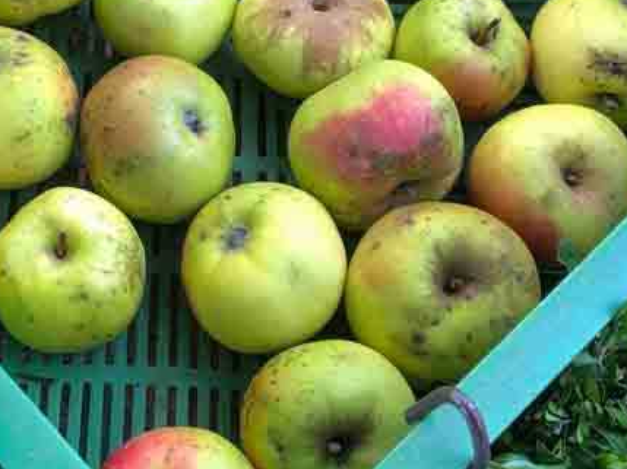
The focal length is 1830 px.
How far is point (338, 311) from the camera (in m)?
0.726
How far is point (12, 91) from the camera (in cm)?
71.6
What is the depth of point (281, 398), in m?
0.673
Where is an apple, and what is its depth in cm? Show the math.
Location: (437, 288)
Endpoints: (350, 319), (532, 256)
Span in the image = sqrt((532 - 350)^2 + (319 - 256)^2) = 193 px
Physical span ≈ 7.3 cm
Distance = focal length * physical span / span in the image = 1830 * 7.3 / 193 = 69.2 cm
